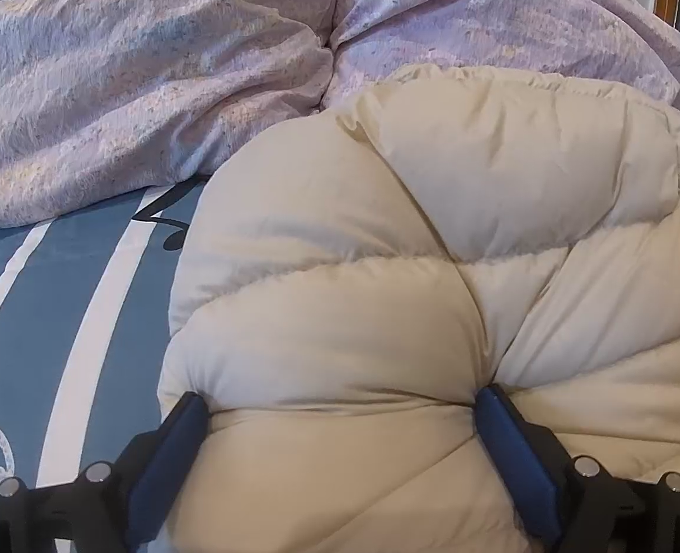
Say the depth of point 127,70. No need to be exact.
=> 24 centimetres
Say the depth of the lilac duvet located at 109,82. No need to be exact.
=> 24 centimetres
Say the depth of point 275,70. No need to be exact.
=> 27 centimetres
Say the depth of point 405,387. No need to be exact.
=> 9 centimetres
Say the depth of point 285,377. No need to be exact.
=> 9 centimetres
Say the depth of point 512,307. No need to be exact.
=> 10 centimetres
